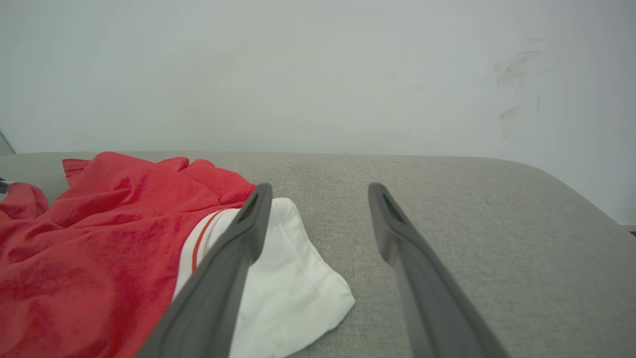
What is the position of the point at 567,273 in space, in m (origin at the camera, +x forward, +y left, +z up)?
(0.197, -0.217, -0.085)

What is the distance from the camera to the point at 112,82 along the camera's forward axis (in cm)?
57.0

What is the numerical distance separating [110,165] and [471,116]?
0.66m

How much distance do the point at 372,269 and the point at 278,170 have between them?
0.20 metres

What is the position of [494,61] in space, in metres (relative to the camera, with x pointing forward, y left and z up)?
(0.470, -0.354, 0.228)

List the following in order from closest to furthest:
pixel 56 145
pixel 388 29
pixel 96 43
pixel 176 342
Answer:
pixel 176 342
pixel 388 29
pixel 96 43
pixel 56 145

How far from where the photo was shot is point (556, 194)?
12.02 inches

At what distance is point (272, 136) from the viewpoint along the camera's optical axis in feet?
1.98

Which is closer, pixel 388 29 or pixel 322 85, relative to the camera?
pixel 388 29

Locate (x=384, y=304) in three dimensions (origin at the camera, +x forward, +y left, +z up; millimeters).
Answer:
(176, -50, -94)

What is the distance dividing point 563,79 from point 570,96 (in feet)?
0.14

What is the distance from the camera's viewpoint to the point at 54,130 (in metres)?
0.66

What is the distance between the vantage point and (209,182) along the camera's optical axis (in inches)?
10.90

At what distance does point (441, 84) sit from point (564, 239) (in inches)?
14.67

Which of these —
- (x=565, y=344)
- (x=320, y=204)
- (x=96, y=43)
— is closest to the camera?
(x=565, y=344)

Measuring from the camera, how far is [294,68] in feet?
1.69

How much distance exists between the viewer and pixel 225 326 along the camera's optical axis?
6.3 cm

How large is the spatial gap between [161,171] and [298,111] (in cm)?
34.4

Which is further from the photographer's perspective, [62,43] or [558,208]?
[62,43]

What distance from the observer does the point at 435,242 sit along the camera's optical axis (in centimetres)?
22.5

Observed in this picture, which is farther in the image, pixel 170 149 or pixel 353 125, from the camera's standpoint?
pixel 170 149

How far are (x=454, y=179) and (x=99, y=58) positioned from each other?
2.572 ft

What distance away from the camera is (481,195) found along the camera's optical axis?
0.29 m
